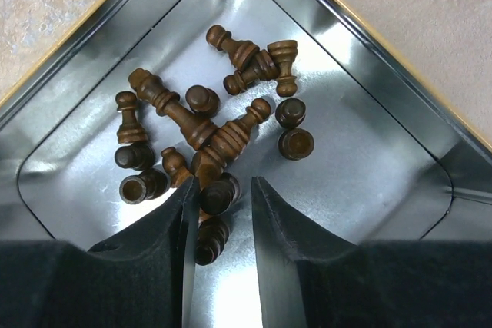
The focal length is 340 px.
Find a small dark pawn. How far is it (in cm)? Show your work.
Location: (144, 186)
Opposite edges: (139, 174), (147, 199)
Apparent size = sqrt((147 - 139)^2 + (199 - 174)^2) = 26 px
Physical size ≈ 1.2 cm
Distance = focal length * physical size / apparent size = 340 * 1.2 / 26 = 15.7 cm
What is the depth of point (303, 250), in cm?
7.0
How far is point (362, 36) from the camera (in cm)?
13.2
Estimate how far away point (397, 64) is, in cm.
12.5
